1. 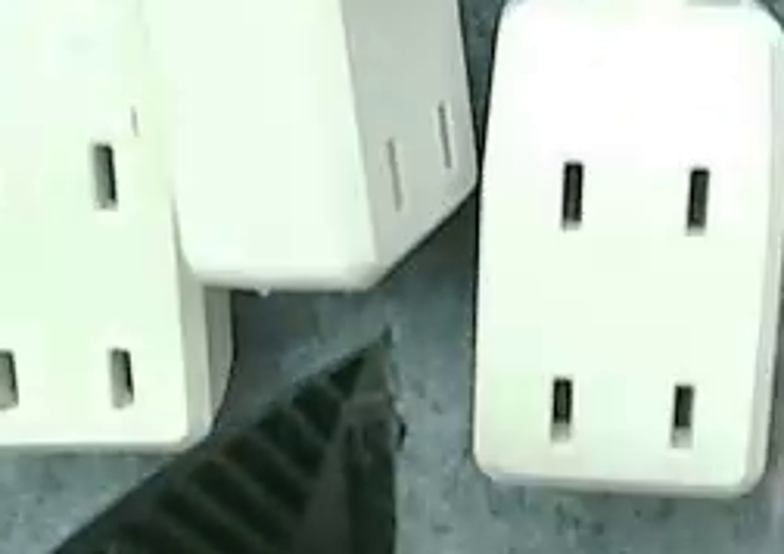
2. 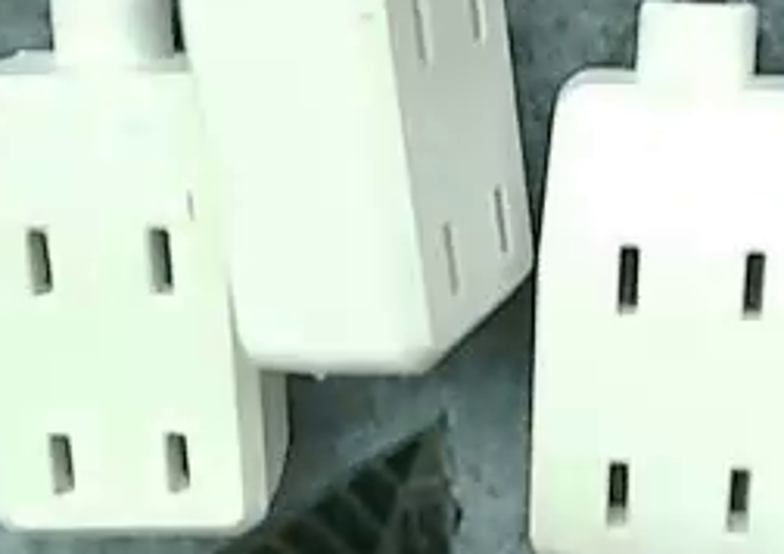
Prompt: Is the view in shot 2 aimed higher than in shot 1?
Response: yes

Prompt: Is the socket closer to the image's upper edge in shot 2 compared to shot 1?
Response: no

